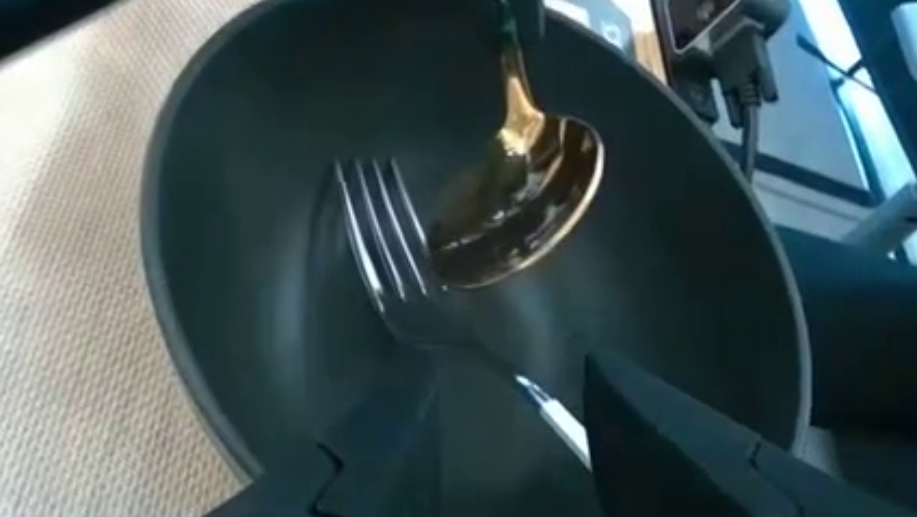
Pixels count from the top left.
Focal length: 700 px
> Must the jaws be moved left so they line up with the silver fork located at column 388, row 260?
yes
> How far away along the pointing direction is the silver fork located at column 388, row 260 from the gripper fingertips (cm)? Roughly is fine. Leave out the unit.
11
